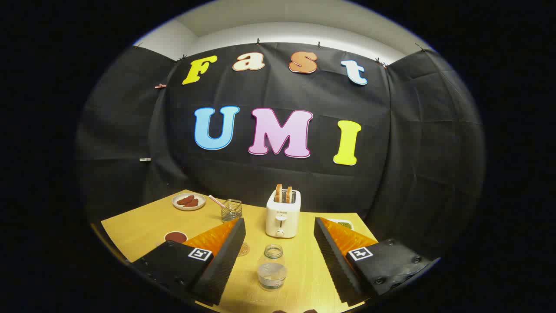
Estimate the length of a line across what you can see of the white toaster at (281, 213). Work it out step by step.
True size ~ 11.3 cm
Opposite edges: (266, 213), (299, 214)
Apparent size = sqrt((299 - 266)**2 + (214 - 213)**2) = 33 px
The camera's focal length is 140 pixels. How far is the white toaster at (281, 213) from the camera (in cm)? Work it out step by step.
Depth = focal length * true size / apparent size = 140 * 11.3 / 33 = 47.9 cm
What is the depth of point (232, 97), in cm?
78.5
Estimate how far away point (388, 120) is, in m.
0.729
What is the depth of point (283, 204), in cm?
47.8
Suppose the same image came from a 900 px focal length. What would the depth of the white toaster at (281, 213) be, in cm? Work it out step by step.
Depth = focal length * true size / apparent size = 900 * 11.3 / 33 = 308.2 cm
